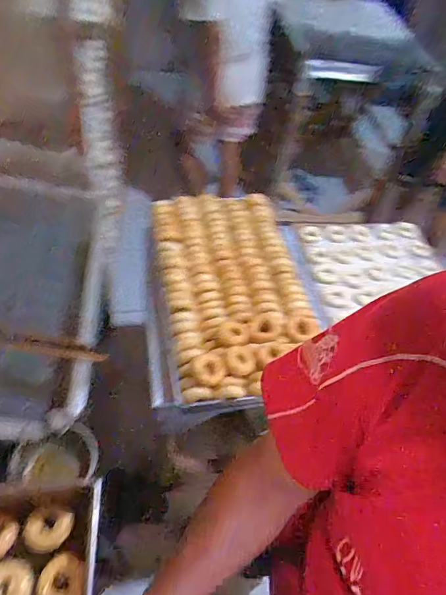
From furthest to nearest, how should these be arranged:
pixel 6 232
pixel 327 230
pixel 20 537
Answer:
pixel 327 230 > pixel 6 232 > pixel 20 537

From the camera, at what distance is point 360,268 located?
1.248m

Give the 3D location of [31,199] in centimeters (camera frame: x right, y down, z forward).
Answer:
(-51.6, -26.4, 115.1)

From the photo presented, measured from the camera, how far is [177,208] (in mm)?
1232

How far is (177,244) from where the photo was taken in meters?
1.133

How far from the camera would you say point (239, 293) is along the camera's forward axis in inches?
41.59

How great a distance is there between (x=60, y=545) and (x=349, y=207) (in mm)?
2237

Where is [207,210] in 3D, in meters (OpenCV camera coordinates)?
(-0.045, -0.252, 1.240)

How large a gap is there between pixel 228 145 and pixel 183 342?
1.315m

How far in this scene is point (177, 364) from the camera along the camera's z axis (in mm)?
911

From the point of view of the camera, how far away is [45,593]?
64.4 centimetres

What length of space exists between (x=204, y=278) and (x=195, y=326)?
0.486ft

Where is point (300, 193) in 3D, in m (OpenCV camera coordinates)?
(0.471, -0.630, 2.576)

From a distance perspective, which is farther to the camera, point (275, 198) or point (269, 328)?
point (275, 198)

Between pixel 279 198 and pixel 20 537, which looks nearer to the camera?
pixel 20 537

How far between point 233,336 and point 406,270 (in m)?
0.647

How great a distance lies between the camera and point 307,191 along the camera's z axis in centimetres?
254.4

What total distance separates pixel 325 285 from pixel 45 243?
2.595 feet

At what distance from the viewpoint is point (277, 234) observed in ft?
4.033

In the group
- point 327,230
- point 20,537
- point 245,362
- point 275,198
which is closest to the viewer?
point 20,537

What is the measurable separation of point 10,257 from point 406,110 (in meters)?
1.469

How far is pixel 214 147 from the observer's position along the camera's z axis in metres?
2.009

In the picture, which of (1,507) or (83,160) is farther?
(83,160)
